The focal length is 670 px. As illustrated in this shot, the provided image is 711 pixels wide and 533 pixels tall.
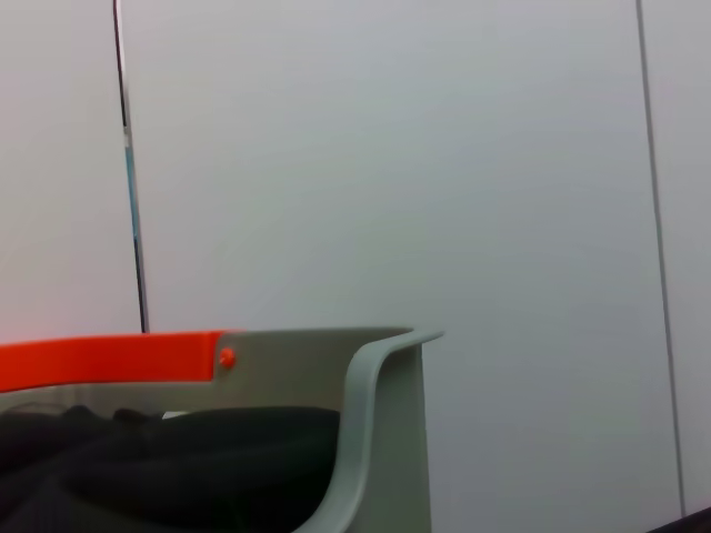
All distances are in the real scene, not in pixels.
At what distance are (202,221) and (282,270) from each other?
54 mm

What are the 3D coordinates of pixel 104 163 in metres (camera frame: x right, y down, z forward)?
(-0.130, -0.057, 0.364)

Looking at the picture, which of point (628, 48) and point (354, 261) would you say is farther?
point (628, 48)

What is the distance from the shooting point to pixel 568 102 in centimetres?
48.0

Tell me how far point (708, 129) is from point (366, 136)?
0.296 m

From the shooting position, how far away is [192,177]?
381 millimetres

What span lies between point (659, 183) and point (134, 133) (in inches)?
14.70

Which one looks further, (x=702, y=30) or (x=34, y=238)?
(x=702, y=30)

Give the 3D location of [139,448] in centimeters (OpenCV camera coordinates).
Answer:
(-4.4, 3.7, 14.3)

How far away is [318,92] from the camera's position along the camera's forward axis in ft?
1.347

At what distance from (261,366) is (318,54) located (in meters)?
0.220

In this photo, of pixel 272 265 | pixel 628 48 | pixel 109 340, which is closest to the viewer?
pixel 109 340

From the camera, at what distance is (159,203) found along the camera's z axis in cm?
37.4

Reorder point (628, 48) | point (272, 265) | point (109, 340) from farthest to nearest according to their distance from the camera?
point (628, 48) > point (272, 265) > point (109, 340)

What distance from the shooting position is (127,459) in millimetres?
136

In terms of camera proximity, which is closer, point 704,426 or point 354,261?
point 354,261

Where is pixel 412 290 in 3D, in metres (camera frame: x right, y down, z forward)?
(0.041, 0.013, 0.426)

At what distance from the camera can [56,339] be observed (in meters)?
0.351

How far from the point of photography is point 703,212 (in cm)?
52.4

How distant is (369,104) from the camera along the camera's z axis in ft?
1.386

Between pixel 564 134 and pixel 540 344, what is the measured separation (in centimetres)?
14.8

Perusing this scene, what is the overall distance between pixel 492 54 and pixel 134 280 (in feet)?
0.907

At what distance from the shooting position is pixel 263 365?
272 millimetres
